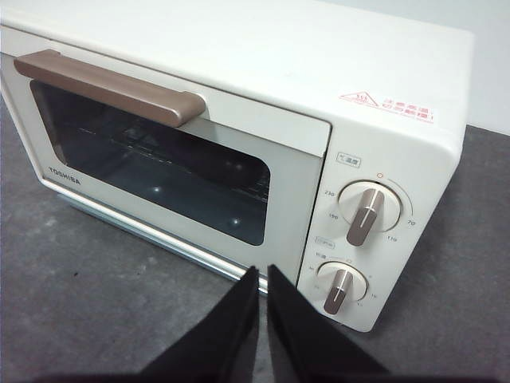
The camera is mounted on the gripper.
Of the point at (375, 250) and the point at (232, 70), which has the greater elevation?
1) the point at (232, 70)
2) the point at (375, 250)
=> 1) the point at (232, 70)
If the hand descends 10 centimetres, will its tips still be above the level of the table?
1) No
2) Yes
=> 2) Yes
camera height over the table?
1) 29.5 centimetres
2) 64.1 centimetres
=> 1) 29.5 centimetres
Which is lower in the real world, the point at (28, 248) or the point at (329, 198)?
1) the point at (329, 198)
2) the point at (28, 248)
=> 2) the point at (28, 248)
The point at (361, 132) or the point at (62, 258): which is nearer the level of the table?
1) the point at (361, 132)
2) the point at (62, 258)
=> 2) the point at (62, 258)
